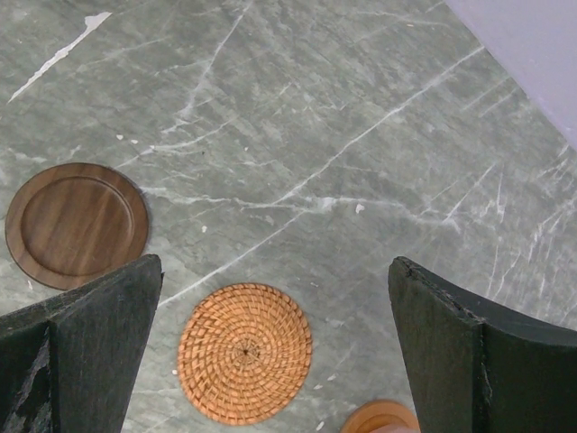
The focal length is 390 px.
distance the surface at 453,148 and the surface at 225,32 252 mm
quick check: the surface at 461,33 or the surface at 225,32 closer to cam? The surface at 225,32
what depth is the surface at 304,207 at 339 mm
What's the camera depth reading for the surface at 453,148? 405 mm
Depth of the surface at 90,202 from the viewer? 276 mm
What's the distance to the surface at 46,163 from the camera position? 274 mm
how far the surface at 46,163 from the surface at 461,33 425 mm
